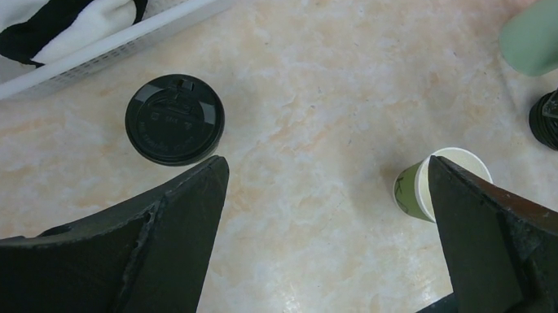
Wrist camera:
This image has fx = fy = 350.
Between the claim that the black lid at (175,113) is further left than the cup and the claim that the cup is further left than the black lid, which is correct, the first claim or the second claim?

the first claim

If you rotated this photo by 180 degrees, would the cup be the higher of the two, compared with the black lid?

yes

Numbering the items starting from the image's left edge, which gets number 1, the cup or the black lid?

the black lid

